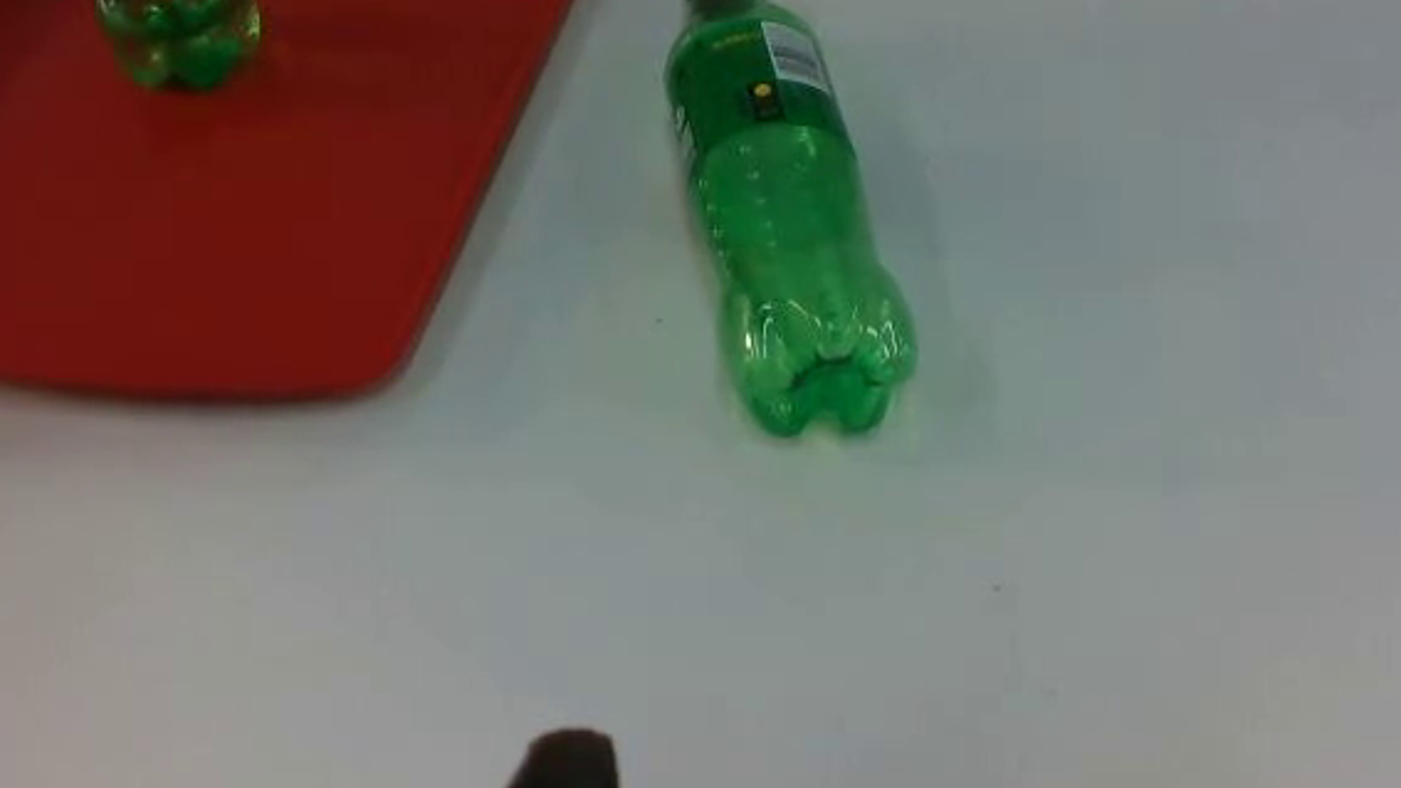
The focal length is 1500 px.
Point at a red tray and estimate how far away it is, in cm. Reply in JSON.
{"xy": [250, 240], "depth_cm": 55.8}
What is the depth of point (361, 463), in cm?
49.4
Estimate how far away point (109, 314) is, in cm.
53.5
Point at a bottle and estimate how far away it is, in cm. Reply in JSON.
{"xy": [816, 322], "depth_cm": 46.6}
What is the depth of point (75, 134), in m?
0.598
